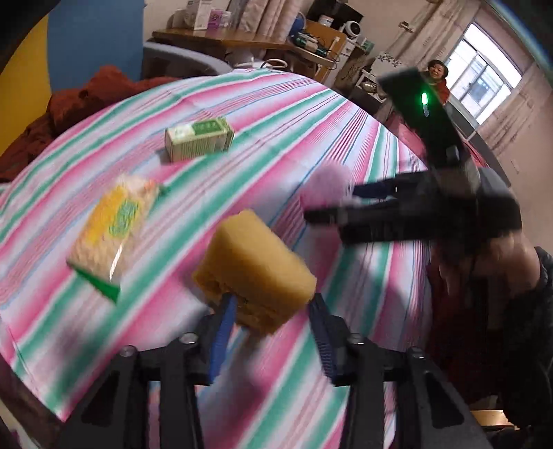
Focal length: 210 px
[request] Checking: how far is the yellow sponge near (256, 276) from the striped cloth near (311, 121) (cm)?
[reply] I get 31.9 cm.
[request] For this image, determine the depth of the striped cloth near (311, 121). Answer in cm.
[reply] 32.2 cm.
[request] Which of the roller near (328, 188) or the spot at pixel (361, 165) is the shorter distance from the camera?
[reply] The nearer one is the roller near (328, 188).
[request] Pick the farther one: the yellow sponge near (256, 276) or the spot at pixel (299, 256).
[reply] That's the spot at pixel (299, 256).
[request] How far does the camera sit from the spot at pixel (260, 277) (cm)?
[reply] 11.3 cm from the camera.
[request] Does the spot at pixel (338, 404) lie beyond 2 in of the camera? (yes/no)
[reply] Yes
